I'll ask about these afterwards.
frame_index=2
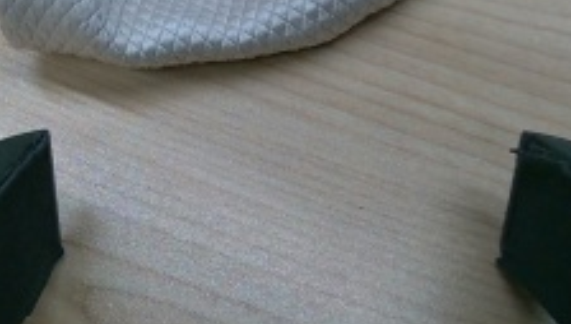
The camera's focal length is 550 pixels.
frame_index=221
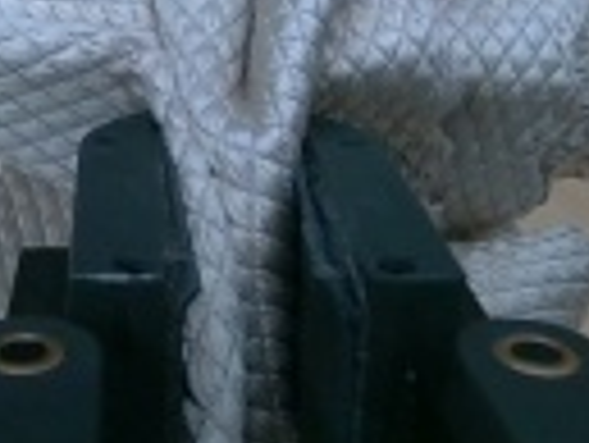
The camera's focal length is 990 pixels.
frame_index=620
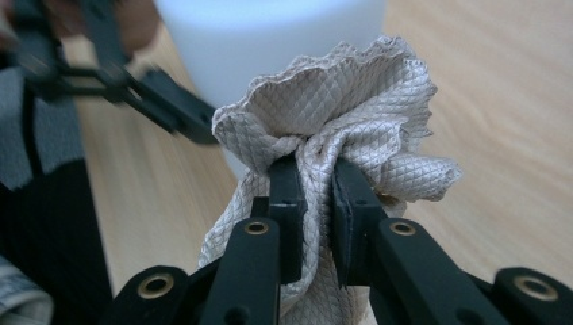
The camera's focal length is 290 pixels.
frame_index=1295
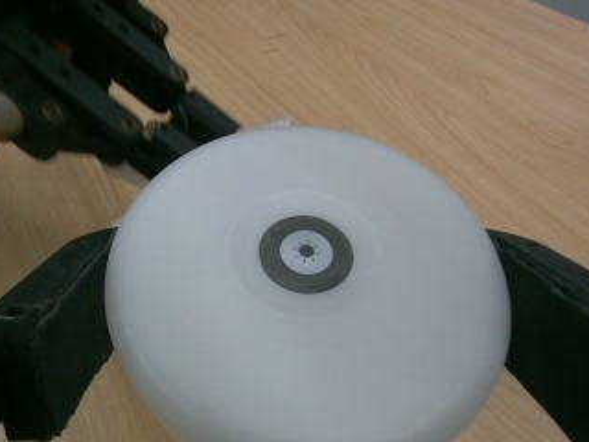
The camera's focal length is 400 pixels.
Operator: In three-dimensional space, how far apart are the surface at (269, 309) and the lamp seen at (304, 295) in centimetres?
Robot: 0.7
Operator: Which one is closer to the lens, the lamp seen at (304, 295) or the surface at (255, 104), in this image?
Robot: lamp seen at (304, 295)
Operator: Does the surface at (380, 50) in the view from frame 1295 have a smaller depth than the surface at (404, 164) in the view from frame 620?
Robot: no
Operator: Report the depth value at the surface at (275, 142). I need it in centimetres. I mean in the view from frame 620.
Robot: 9.4
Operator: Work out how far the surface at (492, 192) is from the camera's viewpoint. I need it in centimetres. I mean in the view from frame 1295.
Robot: 26.7
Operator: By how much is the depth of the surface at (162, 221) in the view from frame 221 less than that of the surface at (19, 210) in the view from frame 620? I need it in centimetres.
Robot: 19.1
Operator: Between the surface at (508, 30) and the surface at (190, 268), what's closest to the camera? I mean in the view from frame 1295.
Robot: surface at (190, 268)
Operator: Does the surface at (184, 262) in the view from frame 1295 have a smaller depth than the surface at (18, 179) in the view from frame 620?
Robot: yes
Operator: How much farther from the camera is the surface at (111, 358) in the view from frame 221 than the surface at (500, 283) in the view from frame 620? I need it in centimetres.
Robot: 2.2
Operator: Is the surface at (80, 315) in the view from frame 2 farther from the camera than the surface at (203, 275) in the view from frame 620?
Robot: yes
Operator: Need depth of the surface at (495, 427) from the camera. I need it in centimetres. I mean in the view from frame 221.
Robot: 6.7
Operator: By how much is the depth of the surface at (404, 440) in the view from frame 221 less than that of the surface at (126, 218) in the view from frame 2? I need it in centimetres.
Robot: 2.1
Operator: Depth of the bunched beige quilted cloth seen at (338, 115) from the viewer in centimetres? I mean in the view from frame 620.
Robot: 10.0
